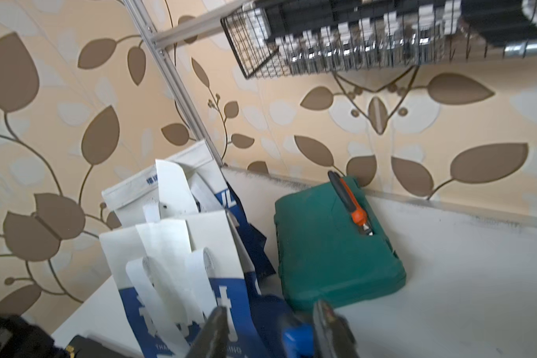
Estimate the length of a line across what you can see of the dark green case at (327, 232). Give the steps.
Actual size: about 23.1 cm
Endpoints: (313, 187), (350, 303)
Size in pixels = sqrt((350 - 313)^2 + (303 - 187)^2) = 122 px
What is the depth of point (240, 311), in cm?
31.5
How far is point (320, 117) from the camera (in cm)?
58.5
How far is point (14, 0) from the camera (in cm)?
55.5
